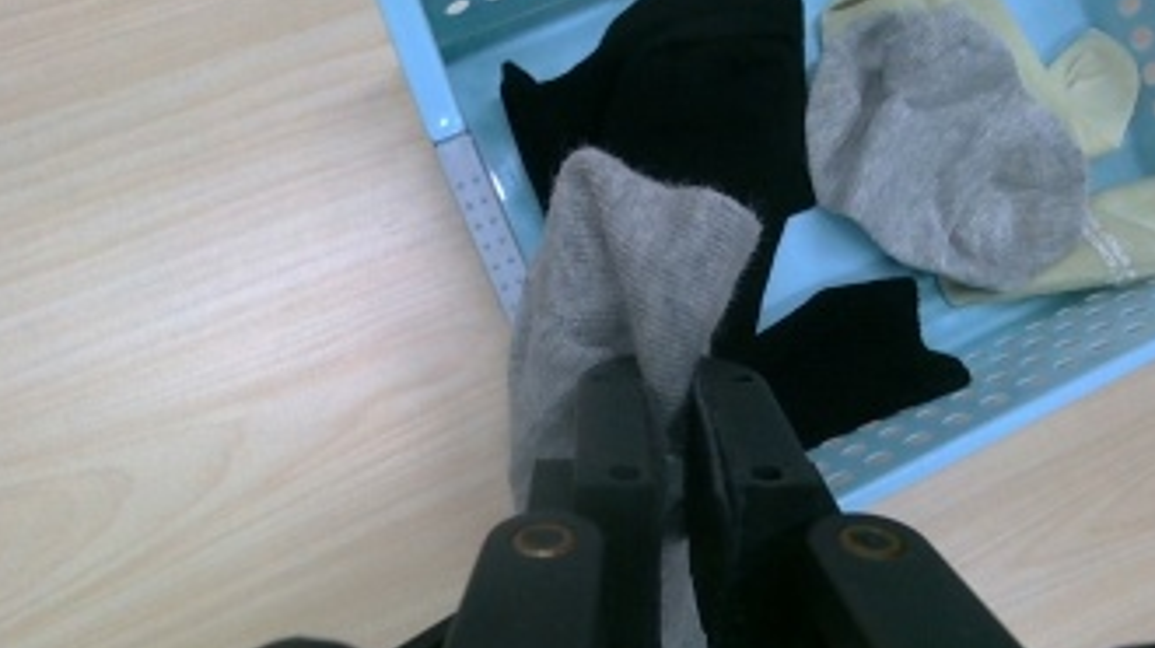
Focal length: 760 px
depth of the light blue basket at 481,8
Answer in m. 0.271 metres
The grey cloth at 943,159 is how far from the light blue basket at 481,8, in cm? 18.2 centimetres
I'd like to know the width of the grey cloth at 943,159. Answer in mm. 78 millimetres
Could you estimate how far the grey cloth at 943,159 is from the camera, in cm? 29.1 centimetres
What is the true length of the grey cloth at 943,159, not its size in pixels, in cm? 12.0 centimetres
